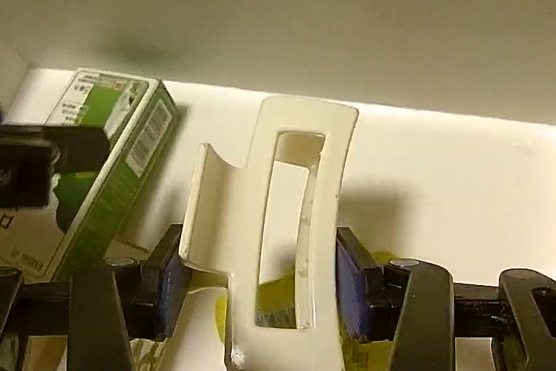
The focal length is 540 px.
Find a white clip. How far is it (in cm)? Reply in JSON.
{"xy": [295, 130], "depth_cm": 14.7}
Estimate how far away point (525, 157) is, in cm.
21.6
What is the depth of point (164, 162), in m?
0.270
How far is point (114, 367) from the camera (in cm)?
6.3
